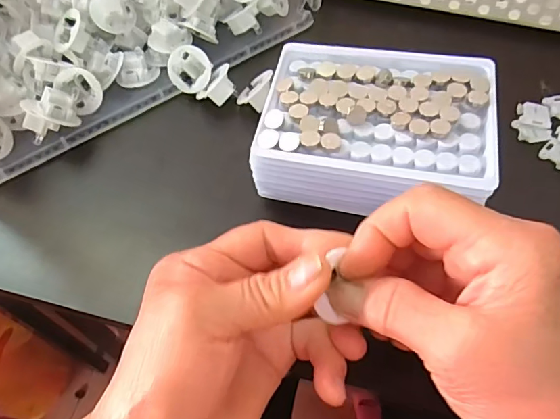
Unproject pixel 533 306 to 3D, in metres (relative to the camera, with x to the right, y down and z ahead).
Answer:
(0.082, 0.032, 0.159)

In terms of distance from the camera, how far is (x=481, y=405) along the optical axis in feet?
0.54

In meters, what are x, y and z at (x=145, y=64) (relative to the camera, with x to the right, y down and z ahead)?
(-0.102, -0.110, 0.370)

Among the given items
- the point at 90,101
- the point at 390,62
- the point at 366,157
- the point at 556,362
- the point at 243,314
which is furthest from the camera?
the point at 90,101

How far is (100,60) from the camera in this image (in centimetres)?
36.2

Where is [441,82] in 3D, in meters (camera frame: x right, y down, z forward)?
(0.096, -0.075, 0.288)

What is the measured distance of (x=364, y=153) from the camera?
26.7 centimetres

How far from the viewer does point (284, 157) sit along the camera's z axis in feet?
0.88

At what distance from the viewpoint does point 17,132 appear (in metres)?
0.34

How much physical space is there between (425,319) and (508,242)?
0.04 m

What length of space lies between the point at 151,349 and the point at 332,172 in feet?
0.43

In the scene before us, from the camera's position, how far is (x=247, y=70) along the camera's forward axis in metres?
0.38

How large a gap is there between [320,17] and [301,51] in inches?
4.73

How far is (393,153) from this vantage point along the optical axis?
0.27 meters

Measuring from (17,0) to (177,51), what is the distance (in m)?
0.13

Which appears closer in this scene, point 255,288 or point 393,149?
point 255,288

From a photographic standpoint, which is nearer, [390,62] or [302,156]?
[302,156]

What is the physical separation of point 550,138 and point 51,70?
345 millimetres

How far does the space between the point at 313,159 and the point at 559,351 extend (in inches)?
5.90

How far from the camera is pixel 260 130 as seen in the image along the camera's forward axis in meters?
0.27

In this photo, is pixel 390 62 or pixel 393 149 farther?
pixel 390 62

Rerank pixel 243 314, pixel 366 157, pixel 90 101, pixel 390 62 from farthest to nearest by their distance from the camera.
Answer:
pixel 90 101
pixel 390 62
pixel 366 157
pixel 243 314

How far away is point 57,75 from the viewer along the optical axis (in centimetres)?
34.3
